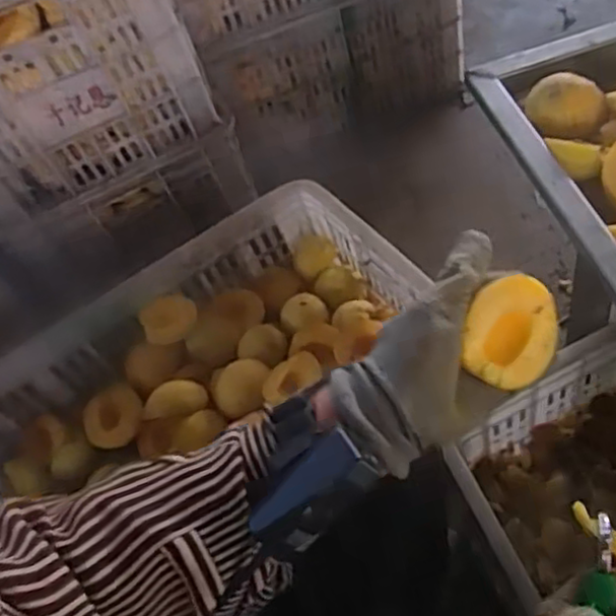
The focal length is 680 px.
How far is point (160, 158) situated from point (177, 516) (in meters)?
0.701

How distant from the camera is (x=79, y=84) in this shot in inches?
34.87

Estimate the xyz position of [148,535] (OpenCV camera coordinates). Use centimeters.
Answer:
(-7.7, 11.7, 36.5)

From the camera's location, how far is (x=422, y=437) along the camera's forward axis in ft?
1.237

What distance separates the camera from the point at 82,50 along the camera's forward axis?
2.833ft

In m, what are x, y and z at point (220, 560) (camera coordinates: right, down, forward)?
(-0.042, 0.132, 0.365)

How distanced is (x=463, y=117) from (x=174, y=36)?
0.654 m

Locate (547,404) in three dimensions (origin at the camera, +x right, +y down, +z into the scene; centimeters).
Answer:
(27.5, 11.1, 73.4)

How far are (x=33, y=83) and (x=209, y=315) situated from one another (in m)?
0.324

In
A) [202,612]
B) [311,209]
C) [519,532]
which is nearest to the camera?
[202,612]

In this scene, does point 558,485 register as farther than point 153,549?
Yes

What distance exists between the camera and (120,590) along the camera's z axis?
0.355m

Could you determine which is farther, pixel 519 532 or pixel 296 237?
pixel 296 237

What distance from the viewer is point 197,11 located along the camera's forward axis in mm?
1077

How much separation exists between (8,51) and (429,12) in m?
0.698

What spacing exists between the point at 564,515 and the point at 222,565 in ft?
1.464

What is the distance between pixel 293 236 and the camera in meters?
0.959

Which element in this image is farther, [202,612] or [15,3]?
[15,3]

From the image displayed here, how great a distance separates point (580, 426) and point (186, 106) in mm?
658

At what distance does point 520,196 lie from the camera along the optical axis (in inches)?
47.31

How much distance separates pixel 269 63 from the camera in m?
1.174

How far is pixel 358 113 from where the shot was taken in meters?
1.383

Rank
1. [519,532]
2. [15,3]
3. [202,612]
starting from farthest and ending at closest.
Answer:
1. [15,3]
2. [519,532]
3. [202,612]
